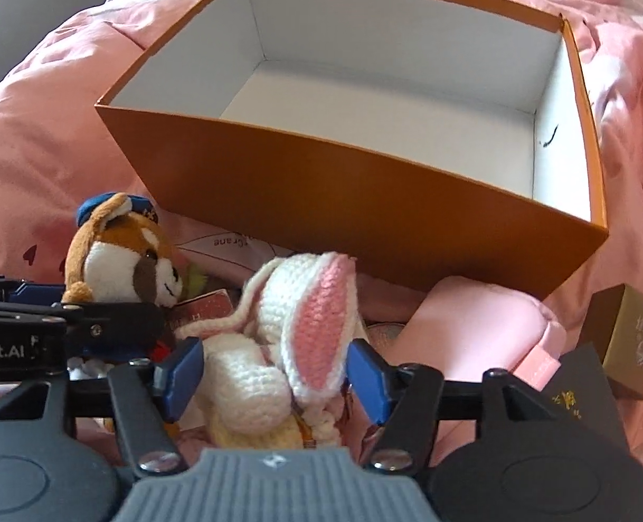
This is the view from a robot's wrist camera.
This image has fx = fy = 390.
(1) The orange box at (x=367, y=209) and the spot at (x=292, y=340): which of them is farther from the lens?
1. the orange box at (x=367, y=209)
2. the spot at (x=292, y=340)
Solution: 1
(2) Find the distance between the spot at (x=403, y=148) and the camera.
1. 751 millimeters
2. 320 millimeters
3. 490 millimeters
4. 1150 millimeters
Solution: 2
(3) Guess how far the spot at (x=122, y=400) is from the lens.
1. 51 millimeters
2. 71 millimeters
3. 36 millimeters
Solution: 2
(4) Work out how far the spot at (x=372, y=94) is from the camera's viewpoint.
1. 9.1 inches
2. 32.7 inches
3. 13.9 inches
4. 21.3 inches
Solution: 3
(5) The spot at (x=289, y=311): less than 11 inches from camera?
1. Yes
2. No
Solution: 1
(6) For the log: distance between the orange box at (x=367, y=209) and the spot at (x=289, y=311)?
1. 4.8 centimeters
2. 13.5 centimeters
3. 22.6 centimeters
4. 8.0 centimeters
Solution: 4
